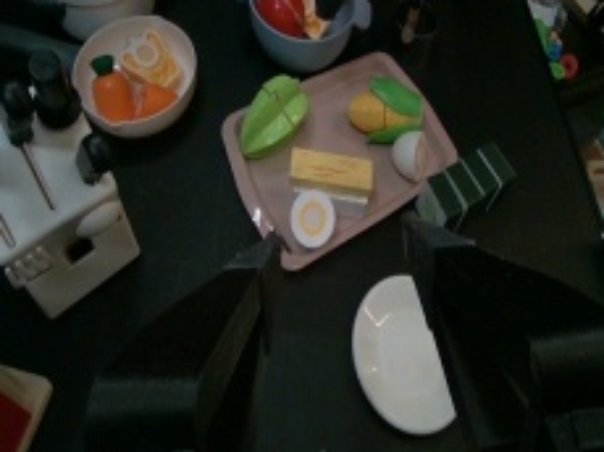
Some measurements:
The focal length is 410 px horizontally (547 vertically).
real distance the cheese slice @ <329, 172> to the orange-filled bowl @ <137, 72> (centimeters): 21
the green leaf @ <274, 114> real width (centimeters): 5
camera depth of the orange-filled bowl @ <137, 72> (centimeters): 41
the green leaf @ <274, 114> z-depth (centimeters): 41
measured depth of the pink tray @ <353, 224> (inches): 15
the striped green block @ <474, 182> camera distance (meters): 0.39
